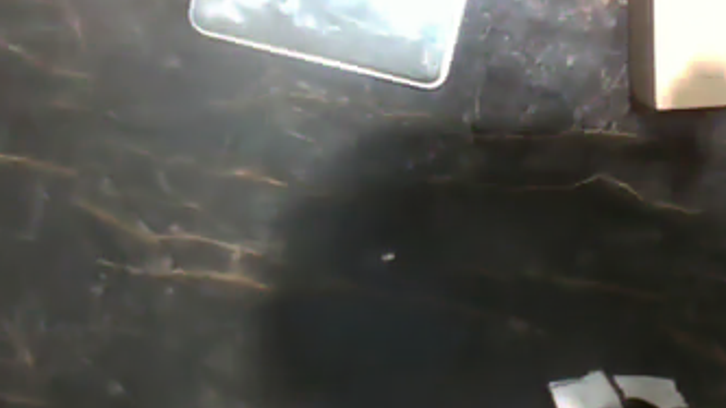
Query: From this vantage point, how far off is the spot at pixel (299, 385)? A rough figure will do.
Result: About 438mm.
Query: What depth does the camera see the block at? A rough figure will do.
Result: About 351mm.
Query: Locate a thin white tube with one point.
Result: Not visible.
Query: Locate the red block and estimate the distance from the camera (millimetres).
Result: No red block in view.
